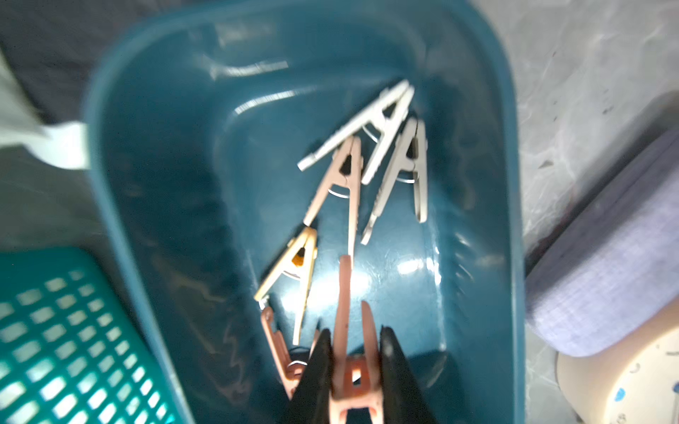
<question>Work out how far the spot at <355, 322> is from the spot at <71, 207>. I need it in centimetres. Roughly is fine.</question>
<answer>21 centimetres</answer>
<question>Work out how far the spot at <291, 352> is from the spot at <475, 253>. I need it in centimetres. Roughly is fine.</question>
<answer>15 centimetres</answer>
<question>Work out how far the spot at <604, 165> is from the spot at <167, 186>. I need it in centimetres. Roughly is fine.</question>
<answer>26 centimetres</answer>
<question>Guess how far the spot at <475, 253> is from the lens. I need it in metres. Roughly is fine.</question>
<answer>0.13 metres</answer>
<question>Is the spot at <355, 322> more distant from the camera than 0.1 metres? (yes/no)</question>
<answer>yes</answer>
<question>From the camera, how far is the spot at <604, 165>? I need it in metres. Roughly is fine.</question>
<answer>0.16 metres</answer>
